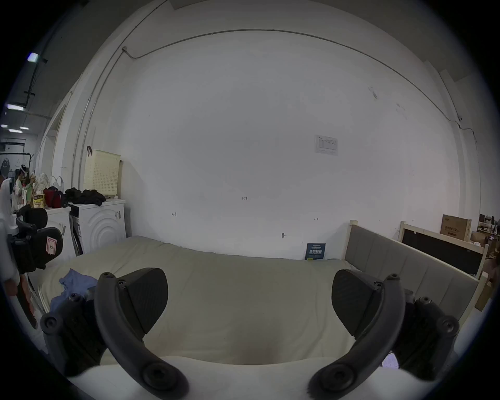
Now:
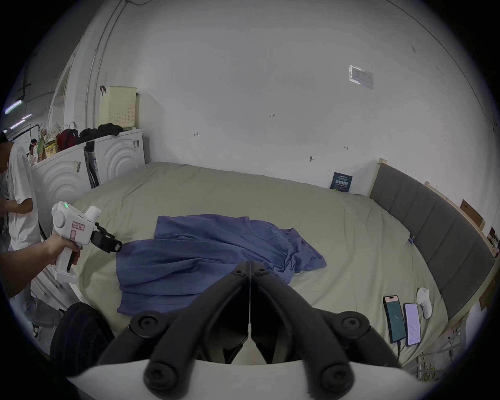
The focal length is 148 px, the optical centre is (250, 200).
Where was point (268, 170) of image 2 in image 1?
[244, 249]
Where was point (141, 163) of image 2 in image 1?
[122, 236]
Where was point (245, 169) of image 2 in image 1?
[222, 249]
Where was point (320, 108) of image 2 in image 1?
[289, 185]
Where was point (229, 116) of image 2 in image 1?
[204, 198]
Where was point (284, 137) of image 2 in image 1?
[256, 218]
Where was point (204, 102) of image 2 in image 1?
[181, 182]
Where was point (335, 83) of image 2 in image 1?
[301, 158]
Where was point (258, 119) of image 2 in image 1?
[231, 202]
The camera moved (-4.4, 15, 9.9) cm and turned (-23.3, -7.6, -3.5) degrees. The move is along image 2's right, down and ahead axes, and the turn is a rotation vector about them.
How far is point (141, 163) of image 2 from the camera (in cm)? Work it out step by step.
Match in image 1: (122, 236)
Lens distortion: too large to triangulate
Depth by eye ≈ 122.3 cm
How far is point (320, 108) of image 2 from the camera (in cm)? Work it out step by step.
Match in image 1: (289, 185)
Lens distortion: too large to triangulate
Depth by eye ≈ 88.3 cm
